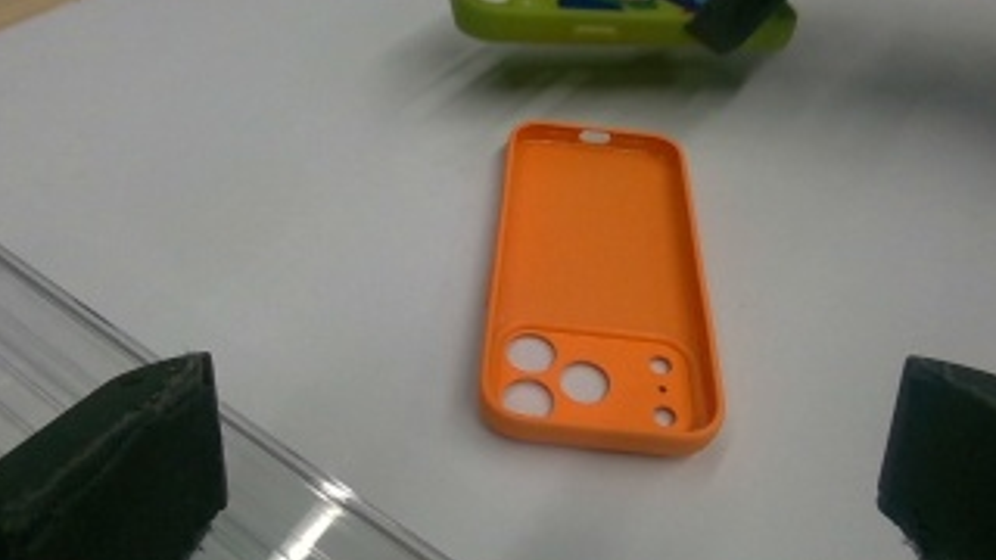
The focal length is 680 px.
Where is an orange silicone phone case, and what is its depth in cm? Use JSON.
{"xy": [605, 278], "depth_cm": 25.1}
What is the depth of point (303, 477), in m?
0.198
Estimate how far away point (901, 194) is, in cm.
29.9
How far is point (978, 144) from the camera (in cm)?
32.6
